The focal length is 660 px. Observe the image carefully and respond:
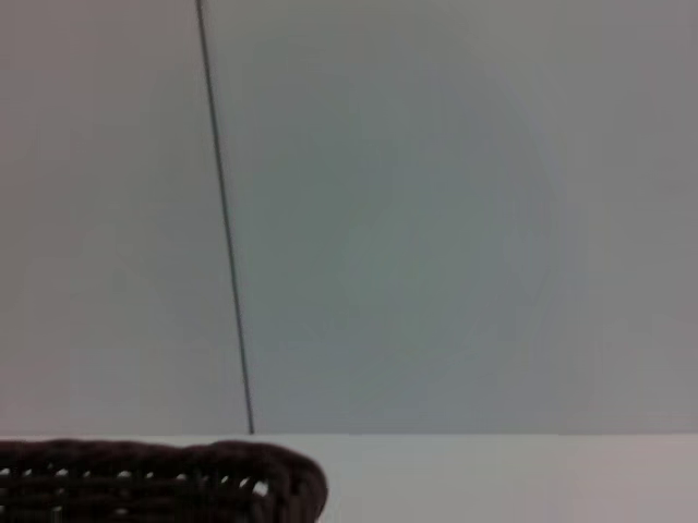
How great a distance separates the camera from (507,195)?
17.59 inches

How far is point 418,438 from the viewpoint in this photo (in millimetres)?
528

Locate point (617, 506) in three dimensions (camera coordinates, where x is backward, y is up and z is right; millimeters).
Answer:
(-443, -162, 173)

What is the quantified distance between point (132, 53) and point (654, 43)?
336 millimetres

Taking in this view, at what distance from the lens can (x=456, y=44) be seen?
0.427 m

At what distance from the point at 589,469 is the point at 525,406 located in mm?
61

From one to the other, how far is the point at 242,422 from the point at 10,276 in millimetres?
214

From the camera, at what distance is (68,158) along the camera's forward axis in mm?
482

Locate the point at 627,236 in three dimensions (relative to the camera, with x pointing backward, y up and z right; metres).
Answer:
(-0.449, 0.018, 0.183)

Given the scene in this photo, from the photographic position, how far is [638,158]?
0.432m

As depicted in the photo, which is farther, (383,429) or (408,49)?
(383,429)

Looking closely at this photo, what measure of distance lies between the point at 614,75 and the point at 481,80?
8.1 cm

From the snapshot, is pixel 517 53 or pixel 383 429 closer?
pixel 517 53

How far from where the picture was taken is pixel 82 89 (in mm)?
463

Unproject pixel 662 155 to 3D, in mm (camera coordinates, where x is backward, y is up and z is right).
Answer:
(-431, 70, 198)

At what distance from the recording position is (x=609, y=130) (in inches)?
16.81

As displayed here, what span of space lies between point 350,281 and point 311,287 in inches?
1.18

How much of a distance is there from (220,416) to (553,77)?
1.160ft

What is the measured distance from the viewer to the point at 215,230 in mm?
481

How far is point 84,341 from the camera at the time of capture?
0.528 metres
